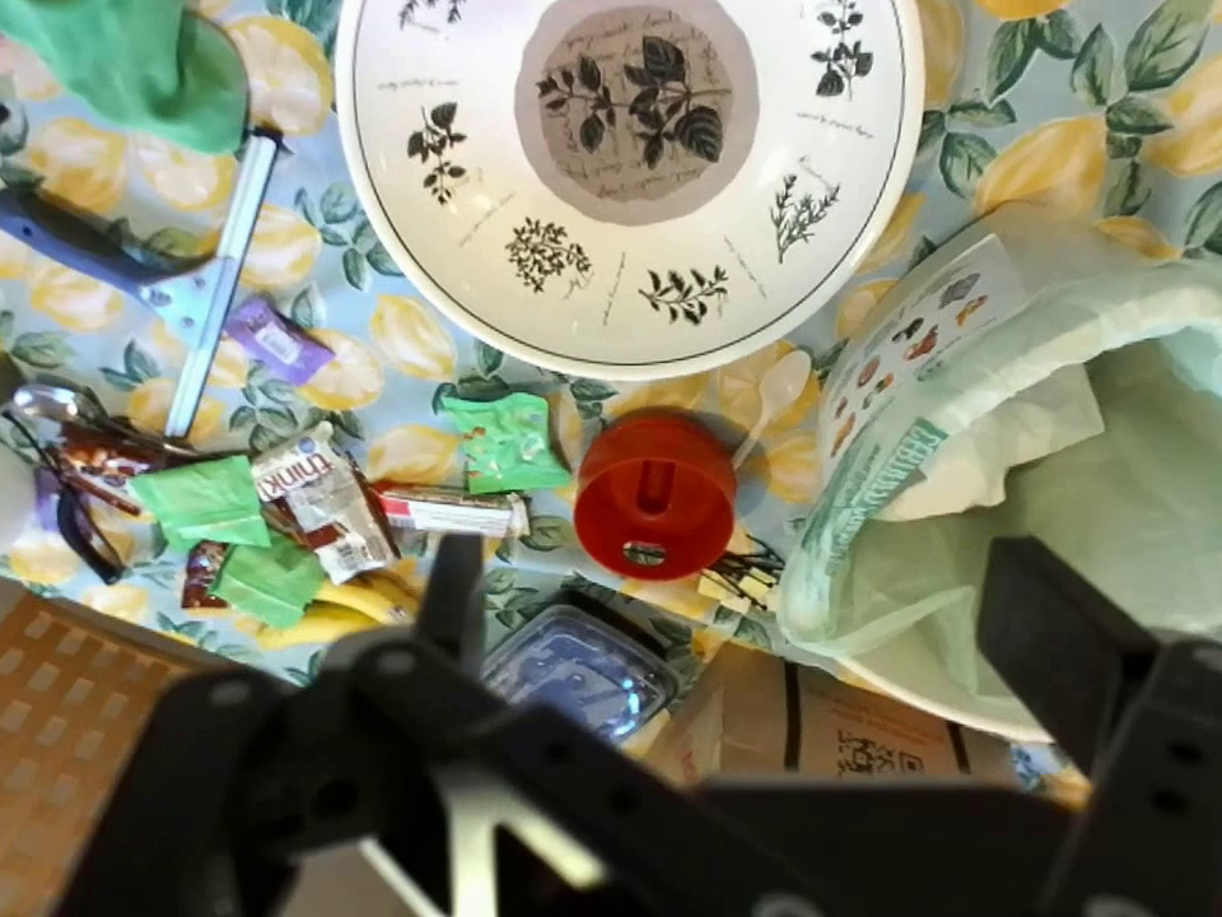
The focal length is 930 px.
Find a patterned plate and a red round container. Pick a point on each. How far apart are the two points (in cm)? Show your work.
Patterned plate: at (625, 274), depth ≈ 64.3 cm
Red round container: at (656, 496), depth ≈ 76.2 cm
Gap across the image ≈ 16.1 cm
Depth gap = 76.2 - 64.3 = 11.9 cm
Straight-line distance = √(gap across the image² + depth gap²) = √(16.1² + 11.9²) = 20.0 cm
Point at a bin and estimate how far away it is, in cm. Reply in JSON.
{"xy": [943, 699], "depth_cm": 54.3}
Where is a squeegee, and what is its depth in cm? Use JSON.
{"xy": [224, 279], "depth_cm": 71.2}
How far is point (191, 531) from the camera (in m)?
0.835
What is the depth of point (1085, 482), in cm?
57.5
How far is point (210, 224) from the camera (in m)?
0.696
